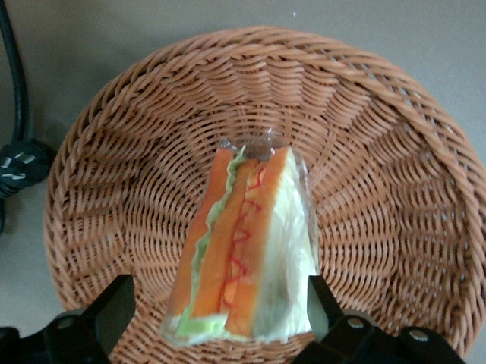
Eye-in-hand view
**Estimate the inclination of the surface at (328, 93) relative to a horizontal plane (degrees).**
61°

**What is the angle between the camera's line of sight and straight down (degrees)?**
15°

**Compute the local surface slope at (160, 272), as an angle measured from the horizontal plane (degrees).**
8°

